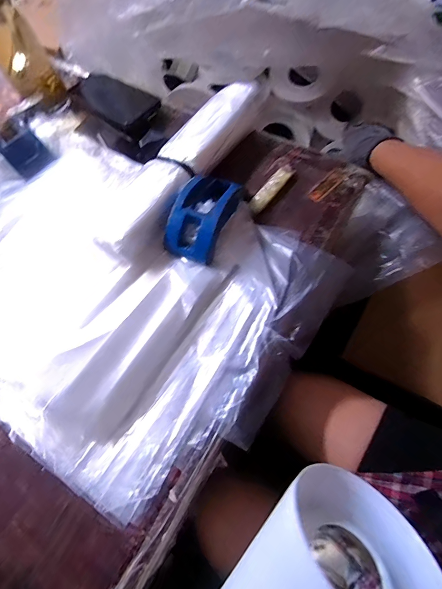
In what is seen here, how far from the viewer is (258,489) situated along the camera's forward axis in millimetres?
447

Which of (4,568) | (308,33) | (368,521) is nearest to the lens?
(368,521)

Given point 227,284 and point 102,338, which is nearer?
point 102,338

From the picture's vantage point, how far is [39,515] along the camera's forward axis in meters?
0.363

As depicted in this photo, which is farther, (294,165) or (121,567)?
(294,165)

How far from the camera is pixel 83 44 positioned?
1.747 feet

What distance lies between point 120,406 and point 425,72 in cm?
58.4

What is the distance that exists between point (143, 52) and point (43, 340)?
484 mm

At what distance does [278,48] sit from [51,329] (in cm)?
56.0

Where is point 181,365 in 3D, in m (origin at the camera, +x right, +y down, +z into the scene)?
(-0.047, 0.083, 0.399)

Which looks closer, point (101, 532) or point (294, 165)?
point (101, 532)

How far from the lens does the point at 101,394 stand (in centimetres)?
37.3

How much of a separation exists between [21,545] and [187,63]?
78.8 centimetres

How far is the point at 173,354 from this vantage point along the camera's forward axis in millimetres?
400

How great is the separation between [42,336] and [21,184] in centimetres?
24.9

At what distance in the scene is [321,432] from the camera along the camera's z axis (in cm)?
45.4

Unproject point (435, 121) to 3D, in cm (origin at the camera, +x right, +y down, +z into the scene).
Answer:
(29.7, -23.9, 46.8)

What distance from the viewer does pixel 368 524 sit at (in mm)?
307

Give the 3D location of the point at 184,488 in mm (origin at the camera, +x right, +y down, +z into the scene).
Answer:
(-38, 202, 353)

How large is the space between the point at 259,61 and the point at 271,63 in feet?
0.073

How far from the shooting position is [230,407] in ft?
1.225

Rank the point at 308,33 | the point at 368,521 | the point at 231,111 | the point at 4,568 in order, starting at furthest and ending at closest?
the point at 308,33 > the point at 231,111 > the point at 4,568 > the point at 368,521

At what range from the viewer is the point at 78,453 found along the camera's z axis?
36.9 cm
